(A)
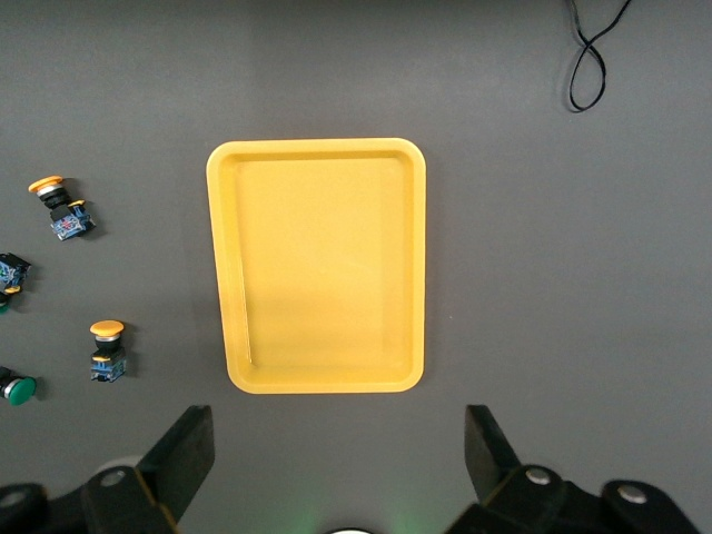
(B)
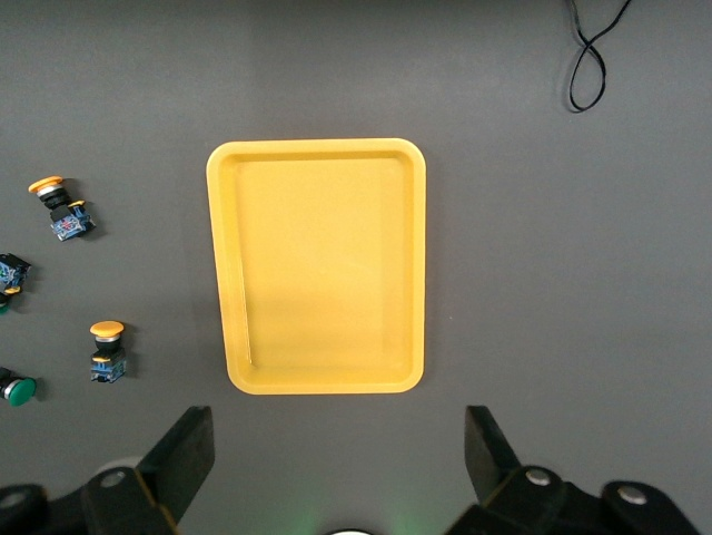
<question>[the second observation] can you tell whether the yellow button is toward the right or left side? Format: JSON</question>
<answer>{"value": "left"}</answer>
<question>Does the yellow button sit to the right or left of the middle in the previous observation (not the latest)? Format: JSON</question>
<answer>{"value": "left"}</answer>
